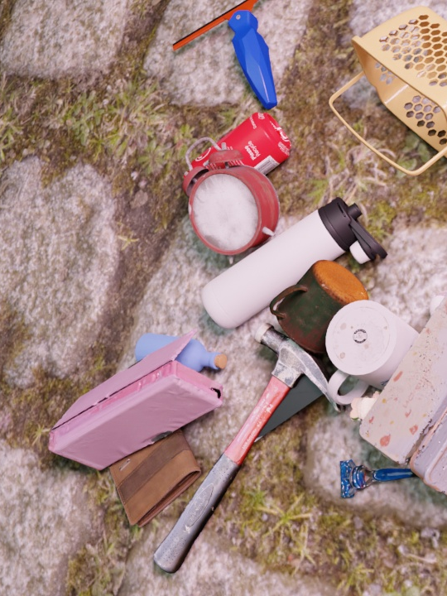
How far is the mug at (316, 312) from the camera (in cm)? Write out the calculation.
Edge pixels: (347, 268), (290, 338)
True size across the line of sight ~ 10.5 cm
Size in the image = sqrt((347 - 290)**2 + (338 - 268)**2) = 90 px
Focal length ~ 760 px
Distance = focal length * true size / size in the image = 760 * 10.5 / 90 = 88.7 cm
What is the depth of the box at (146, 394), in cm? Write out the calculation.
Edge pixels: (52, 452), (199, 372)
True size across the line of sight ~ 21.6 cm
Size in the image = sqrt((199 - 52)**2 + (452 - 372)**2) = 167 px
Distance = focal length * true size / size in the image = 760 * 21.6 / 167 = 98.3 cm
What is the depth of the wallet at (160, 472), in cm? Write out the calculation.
Edge pixels: (119, 499), (196, 459)
True size across the line of sight ~ 11.2 cm
Size in the image = sqrt((196 - 119)**2 + (499 - 459)**2) = 87 px
Distance = focal length * true size / size in the image = 760 * 11.2 / 87 = 97.8 cm
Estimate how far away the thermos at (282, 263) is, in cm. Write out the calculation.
Edge pixels: (202, 304), (363, 227)
True size across the line of sight ~ 22.6 cm
Size in the image = sqrt((363 - 202)**2 + (304 - 227)**2) = 178 px
Distance = focal length * true size / size in the image = 760 * 22.6 / 178 = 96.5 cm
